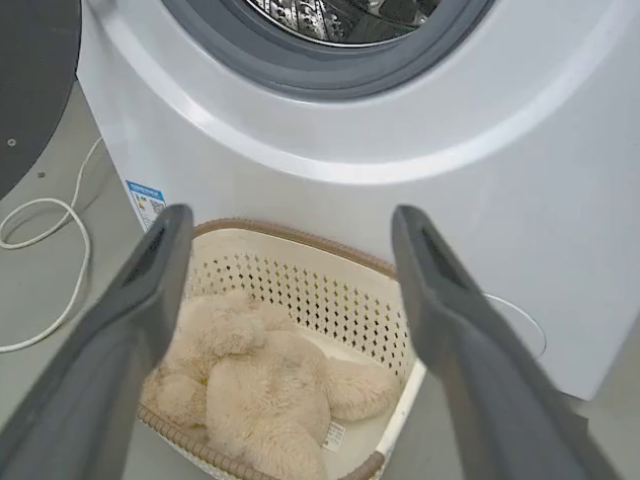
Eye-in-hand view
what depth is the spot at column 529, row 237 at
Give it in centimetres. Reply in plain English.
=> Seen from the camera, the spot at column 529, row 237 lies at a depth of 42.5cm.
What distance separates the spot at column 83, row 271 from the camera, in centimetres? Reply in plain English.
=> The camera is separated from the spot at column 83, row 271 by 75.5cm.
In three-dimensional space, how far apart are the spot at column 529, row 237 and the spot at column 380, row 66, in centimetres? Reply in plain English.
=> Straight-line distance, the spot at column 529, row 237 to the spot at column 380, row 66: 18.6cm.
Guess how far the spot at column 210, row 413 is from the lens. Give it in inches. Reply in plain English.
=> From where the picture was taken, the spot at column 210, row 413 is about 19.5in away.
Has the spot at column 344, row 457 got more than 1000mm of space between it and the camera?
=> Nope
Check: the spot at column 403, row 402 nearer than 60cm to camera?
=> Yep
